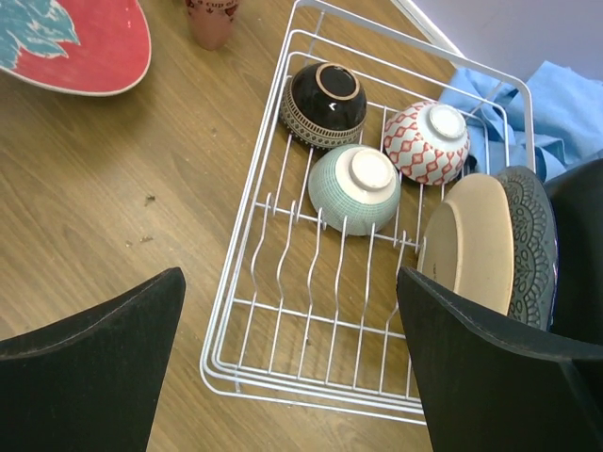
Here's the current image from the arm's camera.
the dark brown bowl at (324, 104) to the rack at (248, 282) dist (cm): 21.5
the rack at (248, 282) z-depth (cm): 40.1
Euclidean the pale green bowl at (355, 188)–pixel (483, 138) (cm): 22.7
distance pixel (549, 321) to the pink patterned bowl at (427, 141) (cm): 25.9
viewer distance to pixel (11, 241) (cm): 35.2
